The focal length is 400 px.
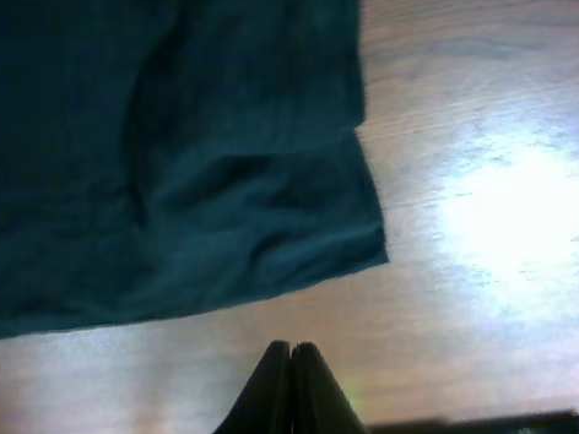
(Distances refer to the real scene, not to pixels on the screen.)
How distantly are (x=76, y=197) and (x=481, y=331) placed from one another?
29.1 cm

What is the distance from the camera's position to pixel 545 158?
217mm

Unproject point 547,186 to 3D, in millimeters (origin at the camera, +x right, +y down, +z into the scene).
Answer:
(149, -17, 226)

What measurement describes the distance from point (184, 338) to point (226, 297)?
58 mm

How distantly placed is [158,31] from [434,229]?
18.9 centimetres

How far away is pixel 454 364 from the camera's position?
0.312 m

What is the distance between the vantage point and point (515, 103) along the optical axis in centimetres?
20.2

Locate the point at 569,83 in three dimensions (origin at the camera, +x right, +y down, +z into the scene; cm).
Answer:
(14.0, -6.7, 19.6)

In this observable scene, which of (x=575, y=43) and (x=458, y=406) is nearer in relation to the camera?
(x=575, y=43)

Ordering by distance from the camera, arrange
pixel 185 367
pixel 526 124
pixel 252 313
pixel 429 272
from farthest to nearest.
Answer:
pixel 185 367 → pixel 252 313 → pixel 429 272 → pixel 526 124

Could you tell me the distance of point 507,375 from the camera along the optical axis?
1.039 ft

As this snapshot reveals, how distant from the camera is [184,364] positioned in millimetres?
322

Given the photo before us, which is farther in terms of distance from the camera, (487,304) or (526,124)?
(487,304)

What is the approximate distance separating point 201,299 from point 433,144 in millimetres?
184

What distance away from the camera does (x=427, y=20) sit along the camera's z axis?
0.184 metres

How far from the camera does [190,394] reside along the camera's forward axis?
344 millimetres

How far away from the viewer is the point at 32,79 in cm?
20.3

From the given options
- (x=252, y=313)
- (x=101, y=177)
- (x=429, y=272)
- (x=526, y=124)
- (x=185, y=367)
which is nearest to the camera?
(x=526, y=124)

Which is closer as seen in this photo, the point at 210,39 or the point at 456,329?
the point at 210,39

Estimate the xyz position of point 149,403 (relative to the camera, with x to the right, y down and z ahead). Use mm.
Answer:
(-125, 167, 354)

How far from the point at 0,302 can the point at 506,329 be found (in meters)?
0.370

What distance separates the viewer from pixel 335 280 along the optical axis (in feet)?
0.883

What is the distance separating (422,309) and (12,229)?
0.914ft
